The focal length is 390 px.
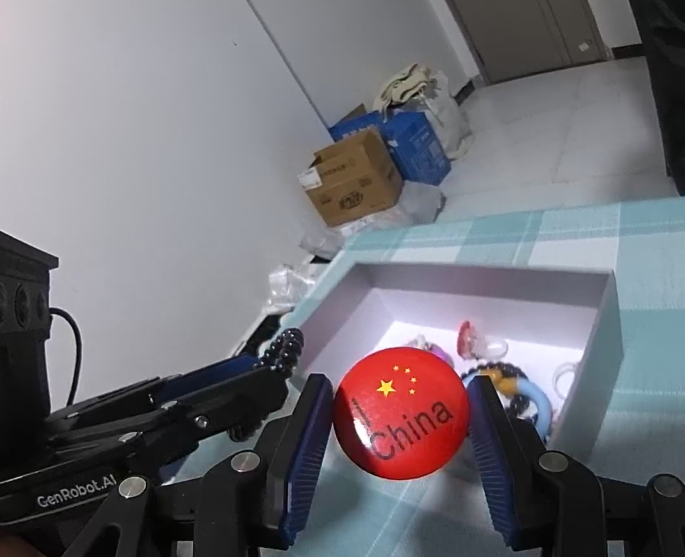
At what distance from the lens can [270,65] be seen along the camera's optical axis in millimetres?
1238

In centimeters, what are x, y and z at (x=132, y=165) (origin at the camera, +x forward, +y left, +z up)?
(94.6, 58.9, 30.5)

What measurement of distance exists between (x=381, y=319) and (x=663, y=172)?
3.483ft

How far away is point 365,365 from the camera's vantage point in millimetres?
122

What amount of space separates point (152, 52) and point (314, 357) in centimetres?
113.8

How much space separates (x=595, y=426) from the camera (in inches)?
5.66

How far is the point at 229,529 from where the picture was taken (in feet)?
0.192

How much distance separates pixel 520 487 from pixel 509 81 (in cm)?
260.7

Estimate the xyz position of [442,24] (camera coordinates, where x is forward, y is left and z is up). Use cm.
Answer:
(206.3, -57.4, 161.1)

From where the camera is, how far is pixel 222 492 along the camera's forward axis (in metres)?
0.069

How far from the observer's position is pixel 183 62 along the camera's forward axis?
3.324 ft

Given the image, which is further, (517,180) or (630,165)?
(517,180)

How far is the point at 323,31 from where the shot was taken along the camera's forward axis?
4.577ft

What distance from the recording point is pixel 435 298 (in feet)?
0.822

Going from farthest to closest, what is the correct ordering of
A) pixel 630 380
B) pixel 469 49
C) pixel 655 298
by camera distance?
1. pixel 469 49
2. pixel 655 298
3. pixel 630 380

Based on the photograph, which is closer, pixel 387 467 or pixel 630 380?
pixel 387 467

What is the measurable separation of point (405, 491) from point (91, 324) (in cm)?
97.5

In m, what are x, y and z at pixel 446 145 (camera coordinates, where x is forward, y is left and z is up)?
(1.507, -0.414, 0.548)

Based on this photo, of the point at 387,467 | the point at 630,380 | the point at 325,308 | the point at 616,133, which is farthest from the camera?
the point at 616,133

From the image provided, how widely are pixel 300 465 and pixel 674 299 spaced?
0.225 metres

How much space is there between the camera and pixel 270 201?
125.9 centimetres

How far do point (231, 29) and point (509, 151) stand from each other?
44.46 inches

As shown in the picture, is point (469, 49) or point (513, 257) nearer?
point (513, 257)
